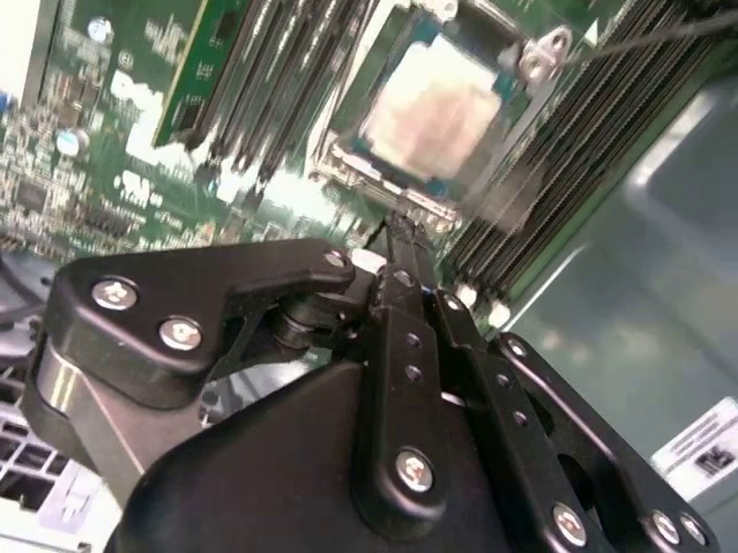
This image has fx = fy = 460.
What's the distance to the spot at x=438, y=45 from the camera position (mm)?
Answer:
167 millimeters
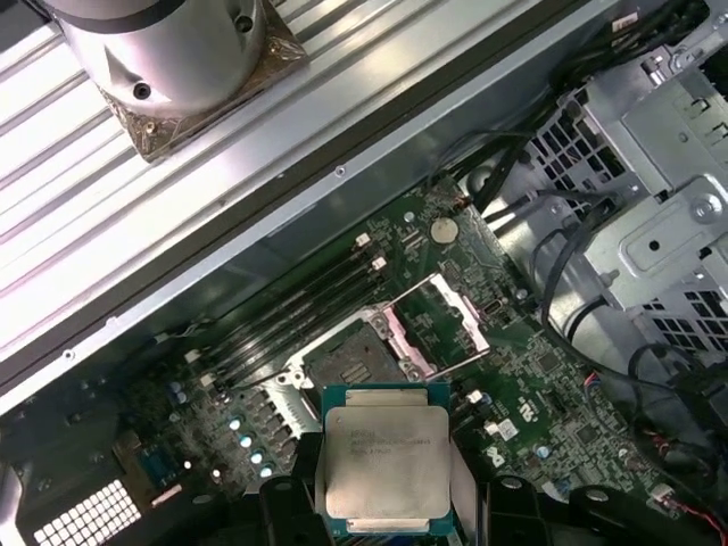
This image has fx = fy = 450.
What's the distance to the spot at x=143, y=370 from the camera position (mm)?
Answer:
323 millimeters
